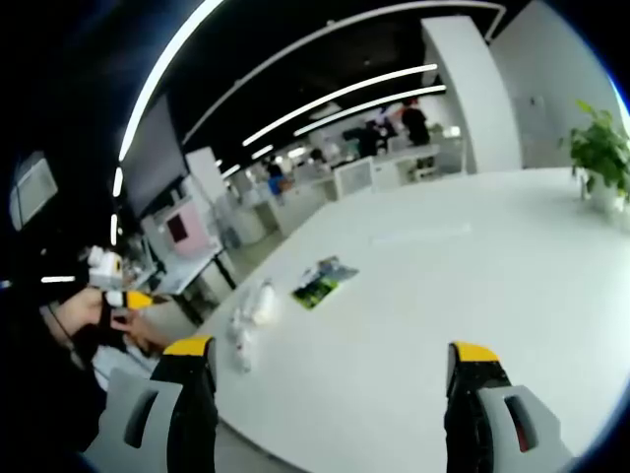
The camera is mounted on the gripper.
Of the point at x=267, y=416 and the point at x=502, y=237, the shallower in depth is the point at x=267, y=416.
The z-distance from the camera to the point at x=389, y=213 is 78.0 cm.
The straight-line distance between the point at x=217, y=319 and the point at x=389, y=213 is 71.4 cm.
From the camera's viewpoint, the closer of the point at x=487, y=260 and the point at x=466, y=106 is the point at x=487, y=260.
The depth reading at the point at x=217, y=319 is 54.4 cm.
